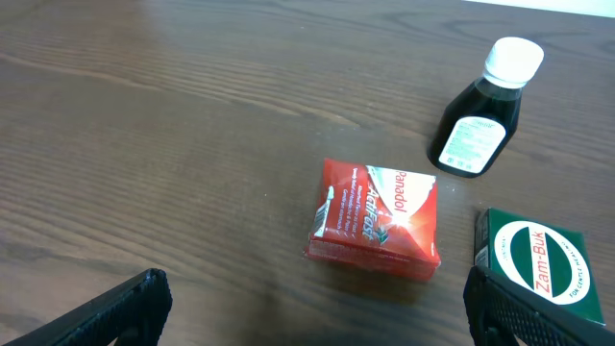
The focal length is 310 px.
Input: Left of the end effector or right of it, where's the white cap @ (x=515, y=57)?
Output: right
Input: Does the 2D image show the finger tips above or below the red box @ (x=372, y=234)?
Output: below
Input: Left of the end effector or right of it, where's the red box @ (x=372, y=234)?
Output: right
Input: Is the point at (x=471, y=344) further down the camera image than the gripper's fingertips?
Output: yes
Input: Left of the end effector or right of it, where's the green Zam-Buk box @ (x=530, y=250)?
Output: right
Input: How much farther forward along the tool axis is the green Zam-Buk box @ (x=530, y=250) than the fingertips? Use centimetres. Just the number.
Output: 8.8
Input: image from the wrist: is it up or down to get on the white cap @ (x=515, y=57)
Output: up
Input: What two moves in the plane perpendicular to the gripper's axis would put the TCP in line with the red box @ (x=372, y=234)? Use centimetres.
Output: right by 4.0, down by 5.1
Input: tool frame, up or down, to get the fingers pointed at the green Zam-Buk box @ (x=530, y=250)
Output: down
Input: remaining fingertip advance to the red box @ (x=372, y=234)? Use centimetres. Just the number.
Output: 9.2
